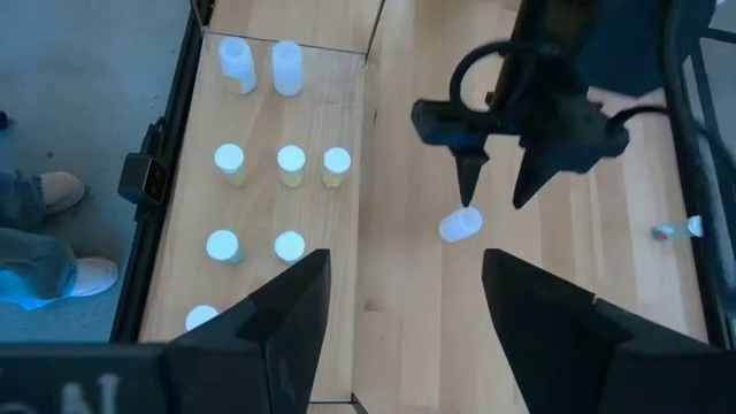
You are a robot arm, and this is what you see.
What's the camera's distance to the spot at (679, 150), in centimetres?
Maybe 57.8 cm.
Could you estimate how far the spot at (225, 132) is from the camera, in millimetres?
Maybe 416 mm.
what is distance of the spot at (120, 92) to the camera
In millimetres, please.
I'd estimate 1316 mm.
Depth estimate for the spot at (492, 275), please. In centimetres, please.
I'd estimate 9.6 cm.
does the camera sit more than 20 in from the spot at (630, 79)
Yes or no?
No.
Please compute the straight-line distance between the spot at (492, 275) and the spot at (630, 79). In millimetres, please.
Somewhere around 182 mm.
